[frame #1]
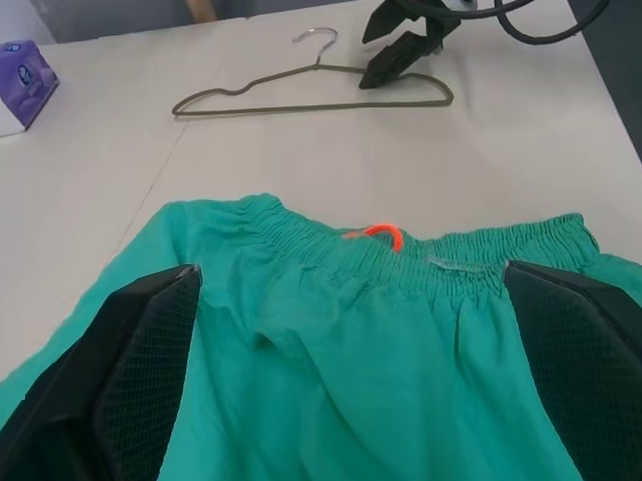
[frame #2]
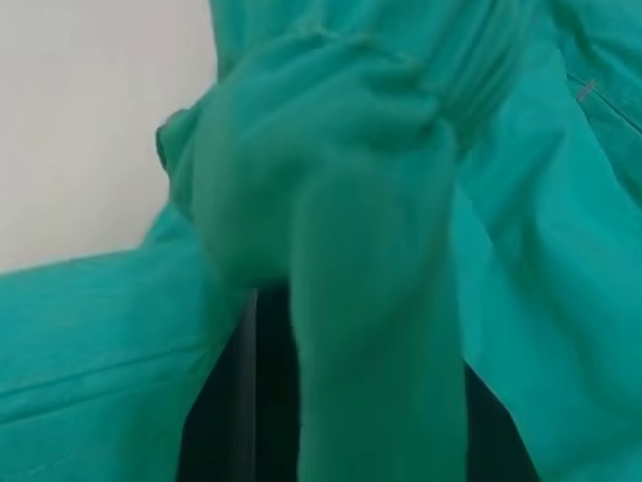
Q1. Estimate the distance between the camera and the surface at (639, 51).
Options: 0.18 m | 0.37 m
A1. 0.18 m

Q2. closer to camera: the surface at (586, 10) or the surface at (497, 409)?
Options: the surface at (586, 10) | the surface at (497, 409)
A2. the surface at (497, 409)

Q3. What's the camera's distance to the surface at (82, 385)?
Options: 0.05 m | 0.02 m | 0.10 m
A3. 0.10 m

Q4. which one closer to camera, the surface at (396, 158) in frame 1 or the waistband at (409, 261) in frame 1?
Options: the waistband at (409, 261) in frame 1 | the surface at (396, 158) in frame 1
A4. the waistband at (409, 261) in frame 1

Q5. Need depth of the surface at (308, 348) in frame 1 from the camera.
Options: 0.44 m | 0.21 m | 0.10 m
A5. 0.21 m

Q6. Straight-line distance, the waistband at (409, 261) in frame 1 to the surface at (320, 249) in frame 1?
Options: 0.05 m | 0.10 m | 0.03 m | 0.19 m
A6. 0.05 m

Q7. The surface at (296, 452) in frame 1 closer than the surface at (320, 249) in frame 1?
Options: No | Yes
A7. Yes

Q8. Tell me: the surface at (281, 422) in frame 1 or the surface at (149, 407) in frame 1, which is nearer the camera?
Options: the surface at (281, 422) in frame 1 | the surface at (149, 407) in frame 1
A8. the surface at (149, 407) in frame 1

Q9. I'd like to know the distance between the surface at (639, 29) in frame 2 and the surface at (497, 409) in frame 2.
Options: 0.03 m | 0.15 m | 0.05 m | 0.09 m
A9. 0.15 m

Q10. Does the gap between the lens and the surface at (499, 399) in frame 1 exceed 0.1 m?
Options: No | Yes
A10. Yes

